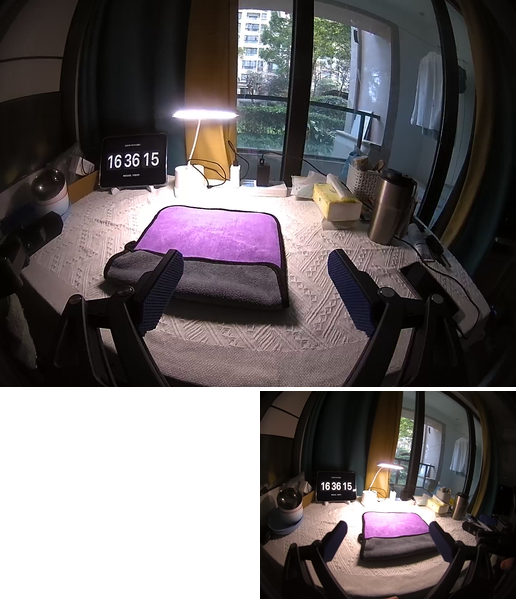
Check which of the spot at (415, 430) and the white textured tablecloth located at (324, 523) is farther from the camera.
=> The spot at (415, 430).
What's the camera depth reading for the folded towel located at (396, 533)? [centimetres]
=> 35.9 centimeters.
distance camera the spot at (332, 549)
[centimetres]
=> 7.3 centimeters.
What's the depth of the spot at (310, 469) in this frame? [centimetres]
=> 48.8 centimeters.
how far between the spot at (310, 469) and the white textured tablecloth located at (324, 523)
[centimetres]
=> 41.2 centimeters.
